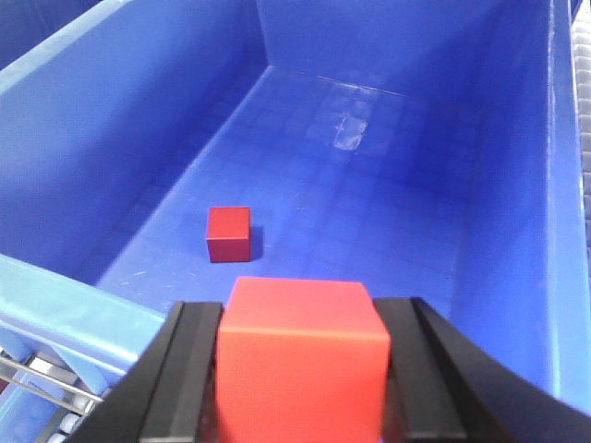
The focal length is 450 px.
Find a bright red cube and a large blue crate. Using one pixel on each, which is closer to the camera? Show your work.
Bright red cube: pixel (301, 365), depth ≈ 9.0 cm
Large blue crate: pixel (517, 185), depth ≈ 30.4 cm
Compare the depths: 9.0 < 30.4
Closer to the camera: bright red cube
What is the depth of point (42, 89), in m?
0.315
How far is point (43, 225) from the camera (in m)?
0.343
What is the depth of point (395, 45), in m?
0.539
